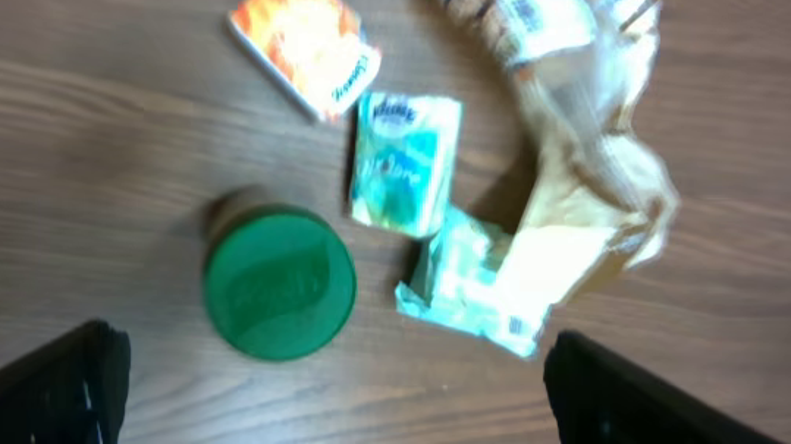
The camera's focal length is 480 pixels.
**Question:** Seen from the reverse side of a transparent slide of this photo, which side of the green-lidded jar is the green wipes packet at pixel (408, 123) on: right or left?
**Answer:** left

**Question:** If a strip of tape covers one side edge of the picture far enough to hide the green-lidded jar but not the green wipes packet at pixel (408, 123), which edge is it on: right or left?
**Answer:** left

